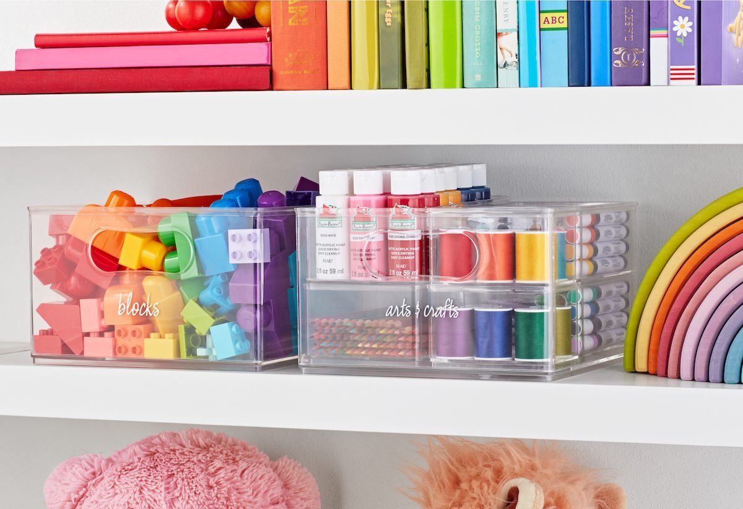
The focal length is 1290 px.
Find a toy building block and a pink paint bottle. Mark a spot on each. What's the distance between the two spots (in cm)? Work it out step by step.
Toy building block: at (182, 244), depth: about 124.9 cm
Pink paint bottle: at (368, 225), depth: about 119.6 cm
Gap in the image plane: about 18.2 cm
Depth gap = 124.9 - 119.6 = 5.3 cm
Straight-line distance = sqrt(gap in the image plane^2 + depth gap^2) = sqrt(18.2^2 + 5.3^2) = 19.0 cm
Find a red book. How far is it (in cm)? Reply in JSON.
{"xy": [156, 37], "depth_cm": 124.1}
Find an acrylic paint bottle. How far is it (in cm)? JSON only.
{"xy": [332, 226], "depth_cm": 120.7}
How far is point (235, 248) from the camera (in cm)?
123.7
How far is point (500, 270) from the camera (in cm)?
117.8
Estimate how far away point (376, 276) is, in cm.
120.3
